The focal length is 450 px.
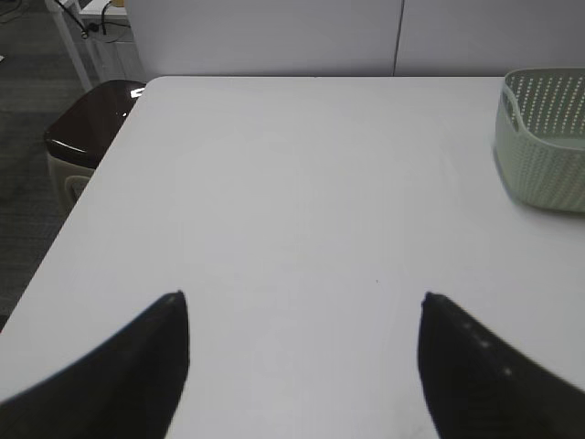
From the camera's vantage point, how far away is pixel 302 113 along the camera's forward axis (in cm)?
63.2

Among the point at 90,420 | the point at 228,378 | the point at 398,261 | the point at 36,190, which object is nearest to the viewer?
the point at 90,420

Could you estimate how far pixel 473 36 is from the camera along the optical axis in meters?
0.649

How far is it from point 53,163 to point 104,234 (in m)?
0.584

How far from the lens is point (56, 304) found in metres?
0.406

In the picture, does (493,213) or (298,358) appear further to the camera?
(493,213)

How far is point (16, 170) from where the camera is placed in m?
1.631

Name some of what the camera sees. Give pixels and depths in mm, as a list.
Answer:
- dark bin (87, 128): 966 mm

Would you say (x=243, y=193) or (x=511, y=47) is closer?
(x=243, y=193)

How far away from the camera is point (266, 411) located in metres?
0.341

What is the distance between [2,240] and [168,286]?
4.102 feet

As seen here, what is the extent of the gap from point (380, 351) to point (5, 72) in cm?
240.5

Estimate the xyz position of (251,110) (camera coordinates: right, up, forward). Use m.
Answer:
(-0.062, 0.137, 0.637)

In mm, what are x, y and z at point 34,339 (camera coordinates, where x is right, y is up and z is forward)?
(-220, -112, 381)

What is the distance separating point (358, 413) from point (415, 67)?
523 mm

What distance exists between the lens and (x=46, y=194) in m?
1.542

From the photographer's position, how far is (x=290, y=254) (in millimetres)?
450

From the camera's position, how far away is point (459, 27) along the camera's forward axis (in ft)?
2.105
